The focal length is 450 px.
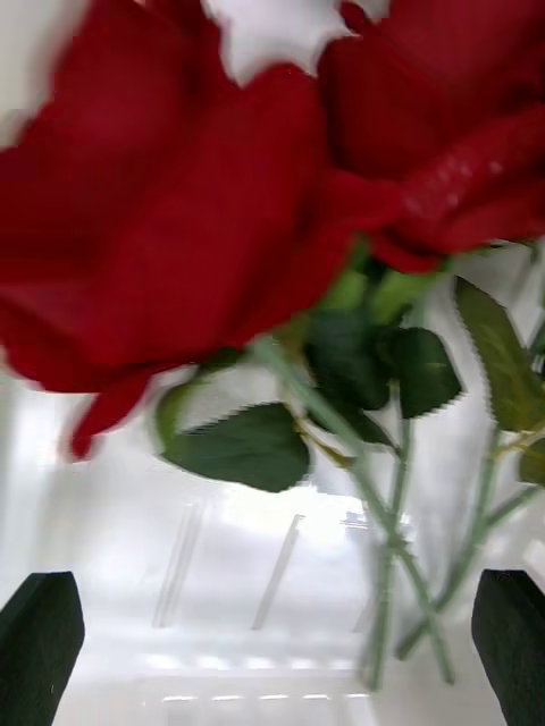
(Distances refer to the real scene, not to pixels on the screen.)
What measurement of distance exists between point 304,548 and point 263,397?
85 mm

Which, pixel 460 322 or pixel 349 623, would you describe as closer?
pixel 460 322

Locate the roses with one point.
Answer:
(204, 226)

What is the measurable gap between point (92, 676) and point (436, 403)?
21.5 centimetres

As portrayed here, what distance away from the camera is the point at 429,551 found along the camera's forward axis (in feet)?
0.78

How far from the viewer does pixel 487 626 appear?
90mm

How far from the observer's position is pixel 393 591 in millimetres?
242

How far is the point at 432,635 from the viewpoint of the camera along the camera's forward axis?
247 mm

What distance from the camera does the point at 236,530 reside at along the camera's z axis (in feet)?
0.68

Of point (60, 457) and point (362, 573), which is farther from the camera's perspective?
point (362, 573)

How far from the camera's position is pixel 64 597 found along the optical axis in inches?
3.75

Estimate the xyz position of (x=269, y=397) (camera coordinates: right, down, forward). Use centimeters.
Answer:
(0.1, 1.4, 18.8)

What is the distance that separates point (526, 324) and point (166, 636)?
23.0 cm

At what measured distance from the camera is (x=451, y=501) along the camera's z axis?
0.752 feet

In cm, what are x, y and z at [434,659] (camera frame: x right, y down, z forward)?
(9.7, 17.2, 25.6)

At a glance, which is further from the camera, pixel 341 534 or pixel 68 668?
pixel 341 534

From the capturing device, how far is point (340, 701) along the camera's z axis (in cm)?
24.7
